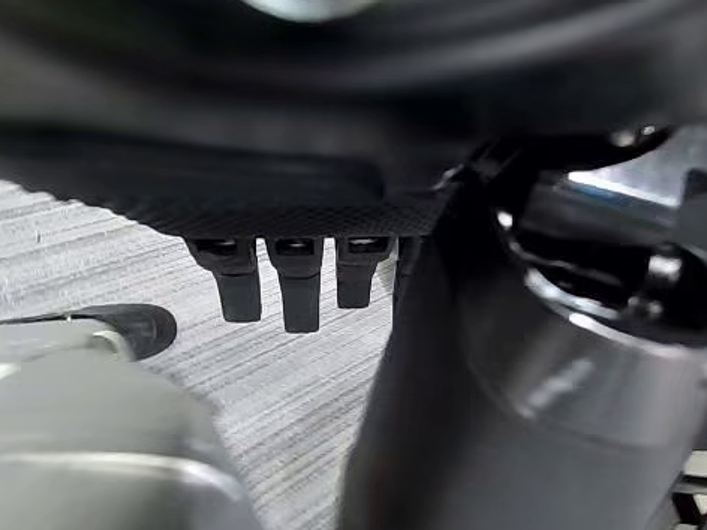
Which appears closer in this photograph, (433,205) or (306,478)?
(433,205)

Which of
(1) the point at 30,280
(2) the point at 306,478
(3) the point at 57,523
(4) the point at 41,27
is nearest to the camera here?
(4) the point at 41,27

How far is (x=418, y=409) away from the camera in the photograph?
70mm

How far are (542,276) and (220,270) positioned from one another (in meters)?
0.092

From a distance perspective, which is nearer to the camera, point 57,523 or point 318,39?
point 318,39

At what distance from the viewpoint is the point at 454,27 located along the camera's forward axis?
0.048 m

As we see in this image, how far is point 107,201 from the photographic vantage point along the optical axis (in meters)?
0.071

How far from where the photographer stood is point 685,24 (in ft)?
0.149

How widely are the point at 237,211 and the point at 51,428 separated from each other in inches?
5.73

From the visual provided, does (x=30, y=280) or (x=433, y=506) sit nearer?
(x=433, y=506)

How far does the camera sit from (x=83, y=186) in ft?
0.212

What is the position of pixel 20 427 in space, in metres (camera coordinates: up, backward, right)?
(-0.060, -0.166, -0.123)

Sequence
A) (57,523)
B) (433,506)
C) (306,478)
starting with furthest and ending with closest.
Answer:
(306,478) → (57,523) → (433,506)

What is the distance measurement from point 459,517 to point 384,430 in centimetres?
1.8

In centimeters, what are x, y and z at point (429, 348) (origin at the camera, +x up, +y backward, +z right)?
(-1.3, -6.9, 1.2)

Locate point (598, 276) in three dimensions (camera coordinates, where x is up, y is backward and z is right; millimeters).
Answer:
(-2, -59, 32)

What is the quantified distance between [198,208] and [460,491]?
0.060m

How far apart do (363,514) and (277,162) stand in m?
0.064

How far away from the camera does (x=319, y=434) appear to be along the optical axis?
0.649m

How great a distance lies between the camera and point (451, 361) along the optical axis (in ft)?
0.214

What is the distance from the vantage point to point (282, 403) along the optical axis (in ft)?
2.065

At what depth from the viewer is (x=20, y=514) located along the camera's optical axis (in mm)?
126

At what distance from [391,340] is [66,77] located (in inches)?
2.34
